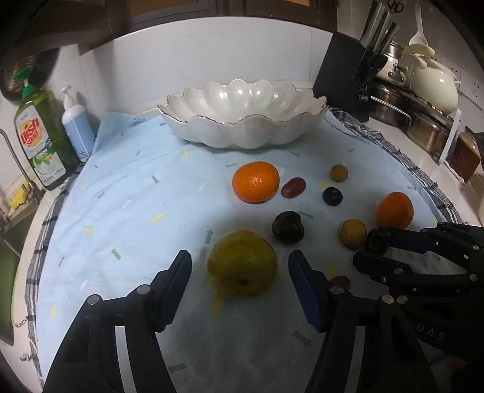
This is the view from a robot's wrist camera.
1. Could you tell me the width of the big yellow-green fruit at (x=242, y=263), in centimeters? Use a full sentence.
The width across the big yellow-green fruit at (x=242, y=263) works out to 4.5 centimeters.
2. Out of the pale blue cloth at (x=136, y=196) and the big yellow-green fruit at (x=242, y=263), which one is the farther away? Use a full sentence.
In terms of distance to the camera, between the pale blue cloth at (x=136, y=196) and the big yellow-green fruit at (x=242, y=263) the larger belongs to the pale blue cloth.
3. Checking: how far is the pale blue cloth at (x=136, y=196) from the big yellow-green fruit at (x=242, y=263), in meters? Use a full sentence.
Going straight from the pale blue cloth at (x=136, y=196) to the big yellow-green fruit at (x=242, y=263) covers 0.169 meters.
